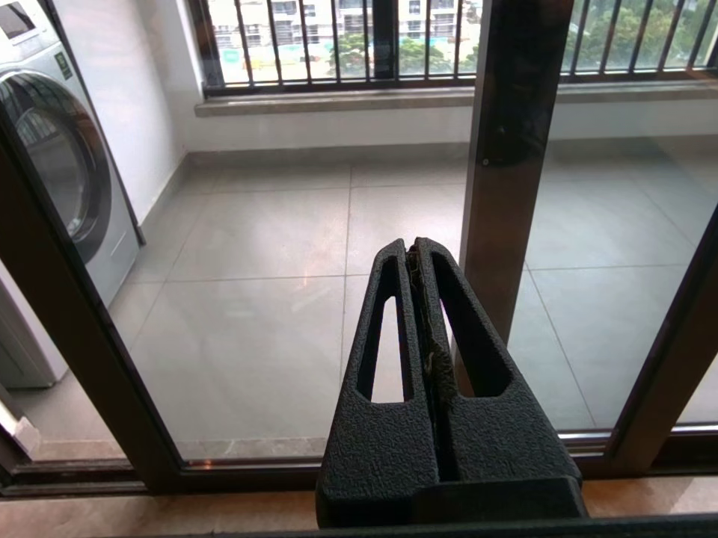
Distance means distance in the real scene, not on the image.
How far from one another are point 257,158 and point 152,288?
0.284 m

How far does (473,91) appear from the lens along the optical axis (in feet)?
1.776

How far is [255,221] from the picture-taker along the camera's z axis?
652mm

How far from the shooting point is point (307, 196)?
0.632 m

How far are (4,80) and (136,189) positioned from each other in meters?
0.184

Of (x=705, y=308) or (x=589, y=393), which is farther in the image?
(x=589, y=393)

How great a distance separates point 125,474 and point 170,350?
436 mm

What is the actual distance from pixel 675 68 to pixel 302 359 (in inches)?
26.59

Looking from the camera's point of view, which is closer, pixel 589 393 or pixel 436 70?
pixel 436 70

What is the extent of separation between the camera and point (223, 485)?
3.374ft

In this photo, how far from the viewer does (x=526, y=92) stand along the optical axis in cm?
52.5

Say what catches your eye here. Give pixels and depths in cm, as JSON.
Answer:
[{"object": "washing machine", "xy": [54, 142], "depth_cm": 58.3}]

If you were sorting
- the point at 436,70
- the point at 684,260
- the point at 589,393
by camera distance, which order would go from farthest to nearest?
the point at 589,393, the point at 684,260, the point at 436,70

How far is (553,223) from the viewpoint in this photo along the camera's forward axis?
2.093 ft

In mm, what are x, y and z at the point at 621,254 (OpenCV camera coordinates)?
(372, -20, 666)

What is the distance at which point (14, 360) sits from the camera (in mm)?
1182

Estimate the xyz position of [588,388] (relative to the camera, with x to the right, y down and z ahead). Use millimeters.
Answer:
(420, 218, 859)

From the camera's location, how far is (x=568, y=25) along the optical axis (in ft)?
1.564
